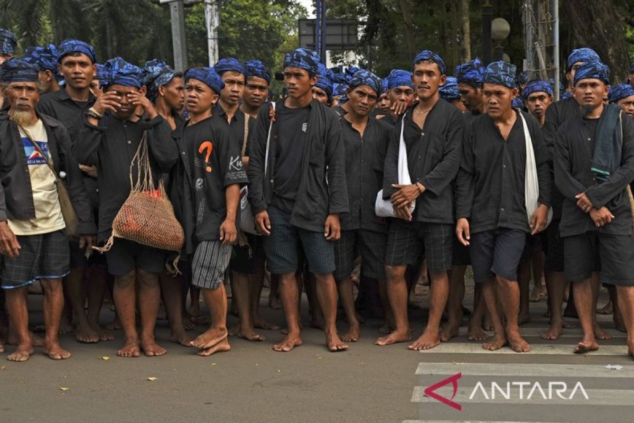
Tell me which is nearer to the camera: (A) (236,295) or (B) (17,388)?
(B) (17,388)

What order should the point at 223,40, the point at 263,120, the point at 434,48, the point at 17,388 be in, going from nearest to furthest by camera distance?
1. the point at 17,388
2. the point at 263,120
3. the point at 434,48
4. the point at 223,40

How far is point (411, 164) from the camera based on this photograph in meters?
7.85

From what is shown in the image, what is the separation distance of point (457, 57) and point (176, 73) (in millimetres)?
19854

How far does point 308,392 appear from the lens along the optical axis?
649 cm

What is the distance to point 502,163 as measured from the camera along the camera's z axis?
7.64 metres

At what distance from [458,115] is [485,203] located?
0.76 m

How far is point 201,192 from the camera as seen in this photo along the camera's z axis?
754 cm

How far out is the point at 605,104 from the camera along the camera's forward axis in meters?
7.59

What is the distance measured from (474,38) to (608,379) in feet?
83.4

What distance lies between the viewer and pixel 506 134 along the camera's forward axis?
7676 millimetres

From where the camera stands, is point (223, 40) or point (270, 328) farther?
point (223, 40)

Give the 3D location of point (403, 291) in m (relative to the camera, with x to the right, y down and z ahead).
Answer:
(0.71, 0.65, 8.00)

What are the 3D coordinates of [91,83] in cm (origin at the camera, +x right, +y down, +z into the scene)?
(-197, -112, 853)

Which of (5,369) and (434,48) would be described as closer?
(5,369)

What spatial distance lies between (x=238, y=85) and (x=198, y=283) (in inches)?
78.1

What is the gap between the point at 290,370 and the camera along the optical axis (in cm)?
708

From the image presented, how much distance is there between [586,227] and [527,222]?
1.47 feet

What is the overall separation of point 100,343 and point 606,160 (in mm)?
4288

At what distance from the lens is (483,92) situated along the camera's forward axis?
7773mm

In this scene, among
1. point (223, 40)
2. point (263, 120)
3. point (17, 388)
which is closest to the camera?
point (17, 388)

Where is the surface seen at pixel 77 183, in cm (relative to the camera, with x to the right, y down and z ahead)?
(-189, -22, 771)

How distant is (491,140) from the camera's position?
7.71 m
